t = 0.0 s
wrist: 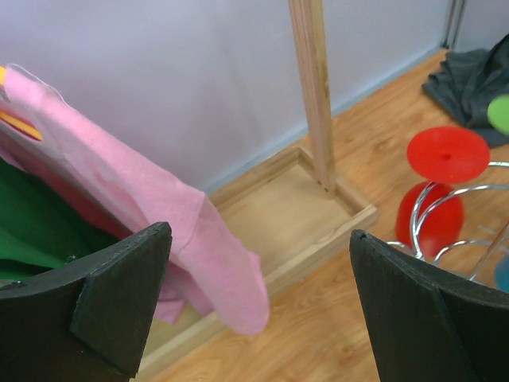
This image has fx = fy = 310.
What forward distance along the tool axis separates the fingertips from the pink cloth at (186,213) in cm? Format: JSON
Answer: {"estimate_cm": 5.6}
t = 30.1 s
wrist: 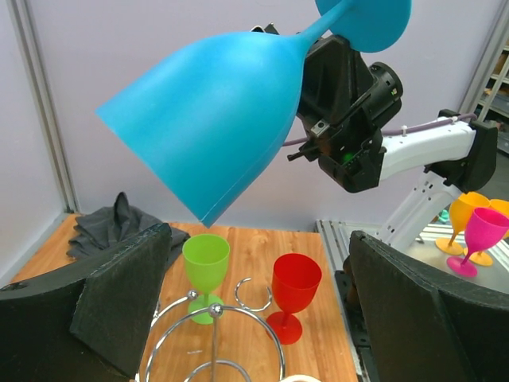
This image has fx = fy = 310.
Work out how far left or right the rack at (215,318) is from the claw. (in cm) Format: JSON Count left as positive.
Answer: {"left_cm": 4.0}
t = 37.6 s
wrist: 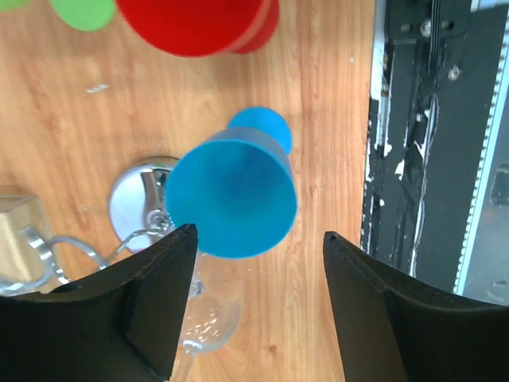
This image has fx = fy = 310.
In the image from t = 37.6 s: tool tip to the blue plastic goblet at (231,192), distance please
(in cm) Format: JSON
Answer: {"estimate_cm": 10.6}
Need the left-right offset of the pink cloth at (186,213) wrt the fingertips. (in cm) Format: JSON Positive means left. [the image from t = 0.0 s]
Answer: {"left_cm": 5.5}
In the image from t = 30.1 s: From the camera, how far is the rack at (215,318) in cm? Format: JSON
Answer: {"estimate_cm": 28.2}
